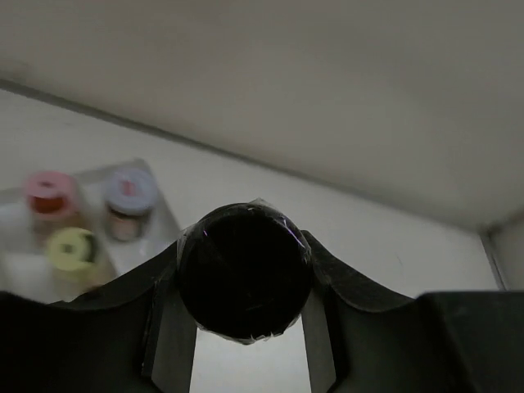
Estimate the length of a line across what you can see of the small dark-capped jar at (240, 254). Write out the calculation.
Real span ≈ 4.7 cm
Edge pixels: (226, 205), (265, 338)
Apparent span = √((265 − 226)² + (338 − 205)²) = 139 px
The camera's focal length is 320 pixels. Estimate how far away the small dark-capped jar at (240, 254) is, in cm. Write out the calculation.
Distance = focal length × real span ÷ apparent span = 320 × 4.7 ÷ 139 = 10.8 cm
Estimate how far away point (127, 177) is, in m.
0.394
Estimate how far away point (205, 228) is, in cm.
10.9
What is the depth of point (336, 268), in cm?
9.6
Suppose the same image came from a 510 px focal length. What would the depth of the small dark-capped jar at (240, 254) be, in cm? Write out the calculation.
Distance = focal length × real span ÷ apparent span = 510 × 4.7 ÷ 139 = 17.2 cm
